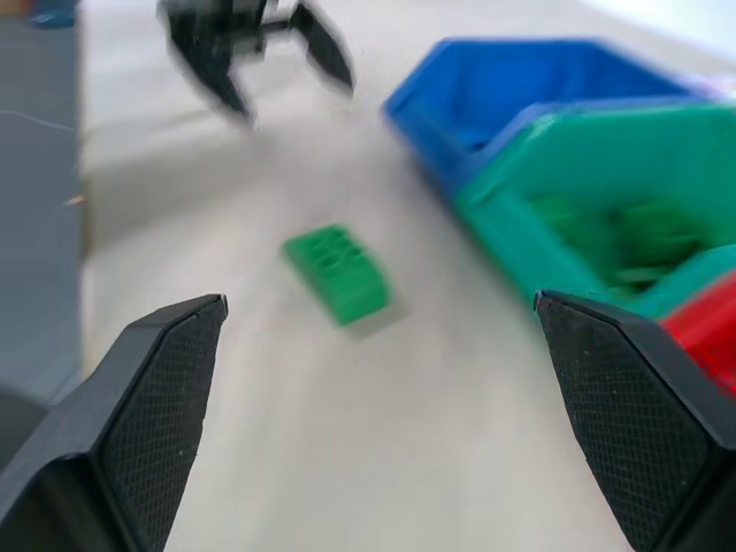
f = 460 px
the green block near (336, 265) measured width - 3 cm
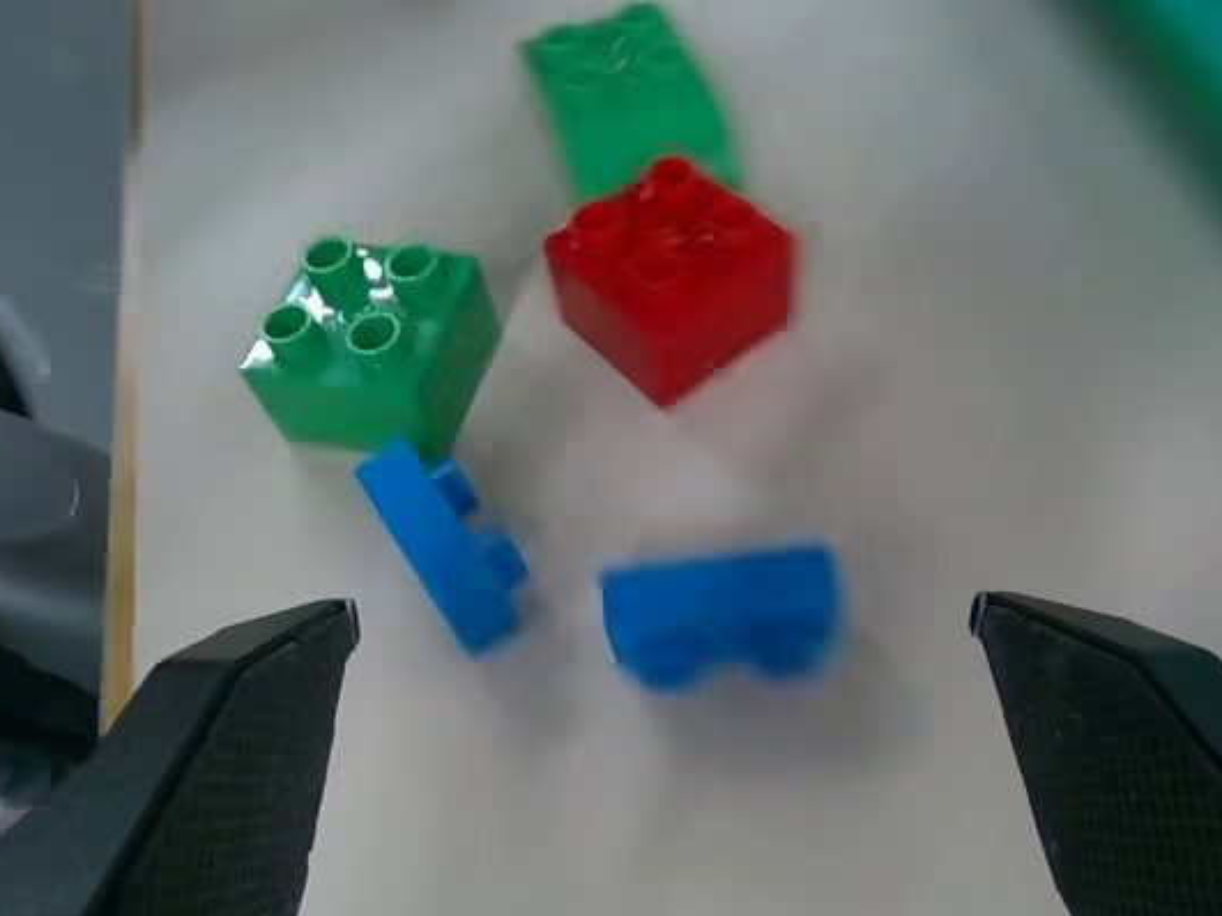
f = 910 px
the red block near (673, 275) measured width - 4 cm
